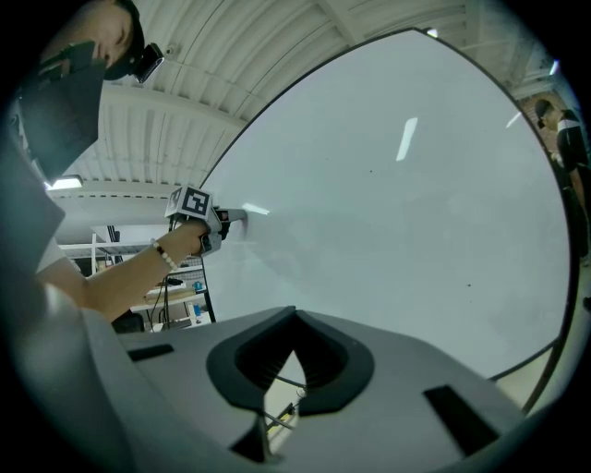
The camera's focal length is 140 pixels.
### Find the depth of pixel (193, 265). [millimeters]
about 1974 millimeters

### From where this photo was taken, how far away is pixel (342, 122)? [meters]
about 0.240 meters

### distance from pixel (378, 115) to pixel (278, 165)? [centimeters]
about 25.3 centimeters

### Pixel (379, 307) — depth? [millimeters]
about 204 millimeters

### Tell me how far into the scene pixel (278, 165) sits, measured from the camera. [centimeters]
about 33.6 centimeters

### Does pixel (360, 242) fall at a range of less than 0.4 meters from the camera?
yep

